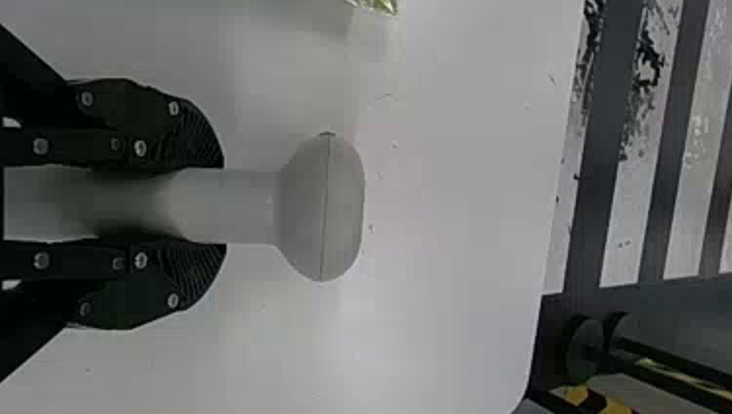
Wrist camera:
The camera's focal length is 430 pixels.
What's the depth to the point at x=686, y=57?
Around 2.3 m.
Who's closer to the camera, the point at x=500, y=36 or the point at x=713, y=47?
The point at x=500, y=36 is closest.
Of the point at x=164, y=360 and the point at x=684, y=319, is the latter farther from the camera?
yes
